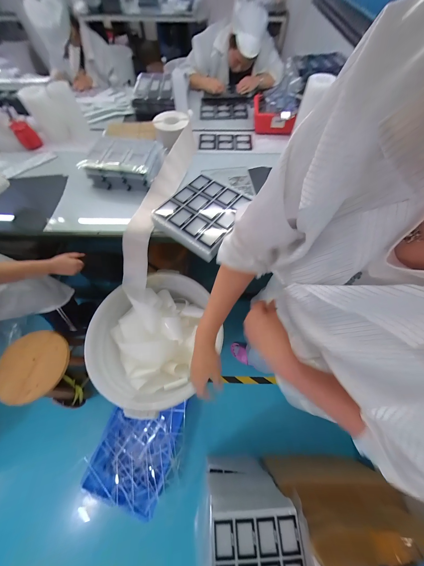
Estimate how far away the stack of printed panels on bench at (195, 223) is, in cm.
71.0
